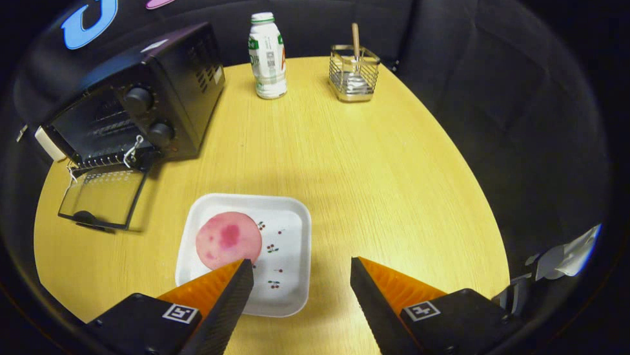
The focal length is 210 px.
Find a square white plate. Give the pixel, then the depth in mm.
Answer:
(286, 246), 226 mm

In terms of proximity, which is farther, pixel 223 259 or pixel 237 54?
pixel 237 54

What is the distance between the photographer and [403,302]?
7.9 cm

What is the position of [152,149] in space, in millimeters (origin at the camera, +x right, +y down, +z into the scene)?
(-254, -50, 257)

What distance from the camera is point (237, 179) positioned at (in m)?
0.281

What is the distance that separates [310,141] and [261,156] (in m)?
0.080

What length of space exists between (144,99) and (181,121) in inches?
2.68

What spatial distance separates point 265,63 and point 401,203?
1.120ft

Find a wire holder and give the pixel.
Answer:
(354,72)

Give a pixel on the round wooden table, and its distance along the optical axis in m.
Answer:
(376,181), 0.276 m

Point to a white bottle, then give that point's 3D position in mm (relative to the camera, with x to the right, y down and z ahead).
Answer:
[268,55], at (-78, -244, 305)

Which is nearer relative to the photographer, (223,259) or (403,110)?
(223,259)

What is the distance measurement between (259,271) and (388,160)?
9.58 inches

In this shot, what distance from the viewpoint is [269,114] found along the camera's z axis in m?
0.364

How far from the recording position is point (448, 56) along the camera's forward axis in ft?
1.801

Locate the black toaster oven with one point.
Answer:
(157, 90)

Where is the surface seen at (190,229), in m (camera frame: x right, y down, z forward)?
(-0.154, 0.074, 0.223)

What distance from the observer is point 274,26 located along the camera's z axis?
0.871ft

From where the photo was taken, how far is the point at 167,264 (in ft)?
0.665

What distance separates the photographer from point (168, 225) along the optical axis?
0.774 ft

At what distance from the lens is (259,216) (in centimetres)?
24.8

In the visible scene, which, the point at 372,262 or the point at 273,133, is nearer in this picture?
the point at 372,262

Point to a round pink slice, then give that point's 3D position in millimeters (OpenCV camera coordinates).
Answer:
(228,239), at (-102, 85, 227)
